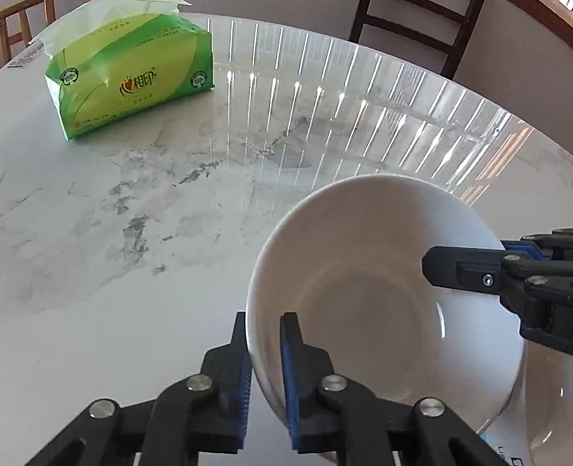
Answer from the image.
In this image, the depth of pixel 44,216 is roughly 0.168 m.
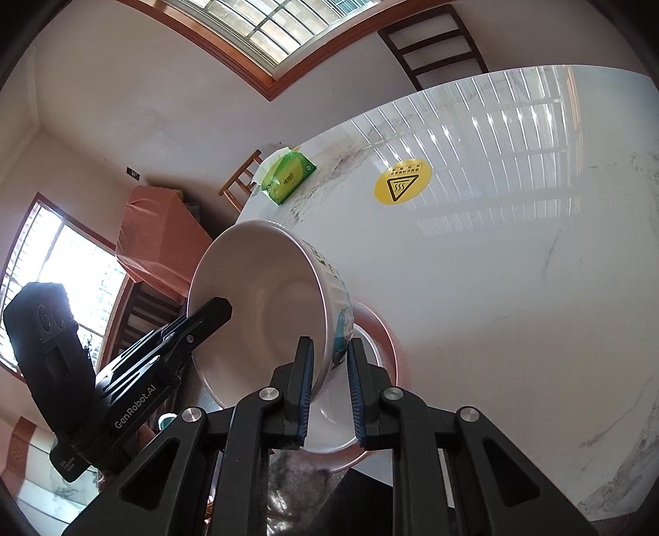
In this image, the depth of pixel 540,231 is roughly 0.182 m.
